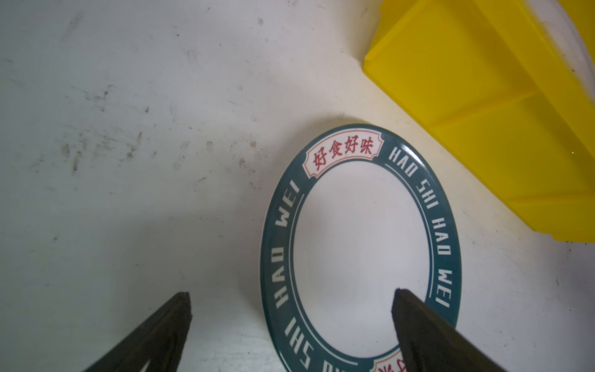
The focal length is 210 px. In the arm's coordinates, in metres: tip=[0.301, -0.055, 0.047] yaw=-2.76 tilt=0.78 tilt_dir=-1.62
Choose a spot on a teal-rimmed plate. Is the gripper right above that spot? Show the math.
Teal-rimmed plate: pixel (360, 254)
Where the gripper would land: (275, 292)
Error right in the picture ≈ 0.073 m
Error up in the picture ≈ 0.014 m
Picture right, in the arm's axes = (cos(yaw), sin(yaw)) = (cos(-2.76), sin(-2.76)) = (-0.928, -0.372)
Picture up, in the arm's axes = (-sin(yaw), cos(yaw)) = (0.372, -0.928)
Move = error right × picture right + error up × picture up = 0.073 × (-0.928, -0.372) + 0.014 × (0.372, -0.928) = (-0.063, -0.040) m
New position = tip + move = (0.301, -0.055) + (-0.063, -0.040) = (0.238, -0.095) m
Length of the move = √((-0.063)² + (-0.040)²) = 0.075 m
Lined up (within 0.02 m)? 0.075 ≥ 0.02, so no
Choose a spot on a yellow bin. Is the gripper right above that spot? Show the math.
Yellow bin: pixel (482, 106)
Where the gripper would land: (275, 292)
Error right in the picture ≈ 0.165 m
Error up in the picture ≈ 0.124 m
Picture right, in the arm's axes = (cos(yaw), sin(yaw)) = (cos(-2.76), sin(-2.76)) = (-0.928, -0.372)
Picture up, in the arm's axes = (-sin(yaw), cos(yaw)) = (0.372, -0.928)
Move = error right × picture right + error up × picture up = 0.165 × (-0.928, -0.372) + 0.124 × (0.372, -0.928) = (-0.107, -0.176) m
New position = tip + move = (0.301, -0.055) + (-0.107, -0.176) = (0.194, -0.231) m
Length of the move = √((-0.107)² + (-0.176)²) = 0.206 m
Lined up (within 0.02 m)? 0.206 ≥ 0.02, so no
